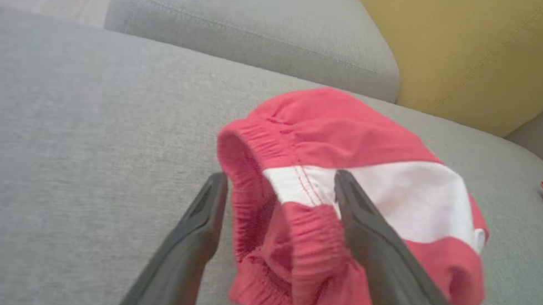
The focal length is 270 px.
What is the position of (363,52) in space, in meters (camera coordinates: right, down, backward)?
(0.178, -0.194, -0.522)

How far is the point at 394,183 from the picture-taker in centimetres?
11.2

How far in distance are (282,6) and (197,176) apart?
0.407 metres

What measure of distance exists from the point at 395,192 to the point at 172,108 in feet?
0.570

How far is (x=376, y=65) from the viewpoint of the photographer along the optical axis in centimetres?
53.2

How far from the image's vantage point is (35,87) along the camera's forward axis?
0.607ft

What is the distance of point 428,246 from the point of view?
0.316ft

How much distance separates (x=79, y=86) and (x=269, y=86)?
0.548 feet

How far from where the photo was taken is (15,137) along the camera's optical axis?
0.518ft

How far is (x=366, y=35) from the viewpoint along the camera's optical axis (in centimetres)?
56.8

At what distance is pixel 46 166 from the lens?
0.503 ft

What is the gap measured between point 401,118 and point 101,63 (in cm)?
34.1

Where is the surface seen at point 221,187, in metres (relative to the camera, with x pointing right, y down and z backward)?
(-0.018, 0.013, -0.097)

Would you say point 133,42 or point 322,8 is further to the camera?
point 322,8

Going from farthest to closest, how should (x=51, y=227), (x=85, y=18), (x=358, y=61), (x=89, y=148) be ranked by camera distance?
(x=85, y=18)
(x=358, y=61)
(x=89, y=148)
(x=51, y=227)

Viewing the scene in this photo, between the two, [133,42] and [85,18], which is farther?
[85,18]

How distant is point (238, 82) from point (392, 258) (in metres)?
0.238

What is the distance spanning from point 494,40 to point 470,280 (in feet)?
1.822

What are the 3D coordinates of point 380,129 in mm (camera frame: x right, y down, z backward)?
(50, -11, -122)

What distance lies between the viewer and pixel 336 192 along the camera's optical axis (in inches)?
3.82

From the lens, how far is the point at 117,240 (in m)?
0.142

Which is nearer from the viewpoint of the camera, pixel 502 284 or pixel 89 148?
pixel 89 148

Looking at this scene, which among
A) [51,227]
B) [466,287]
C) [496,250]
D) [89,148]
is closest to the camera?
[466,287]
